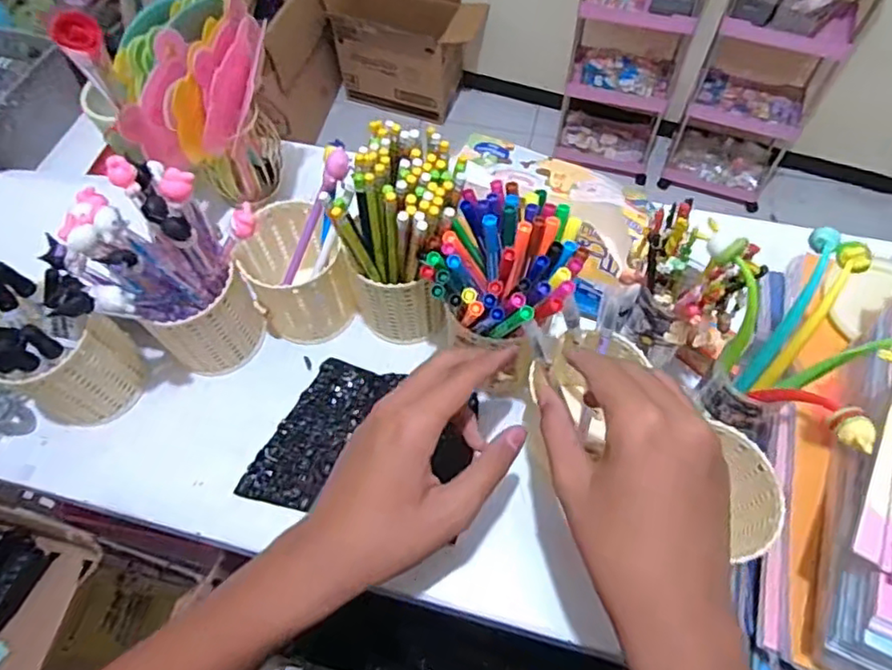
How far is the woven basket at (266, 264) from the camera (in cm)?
51.9
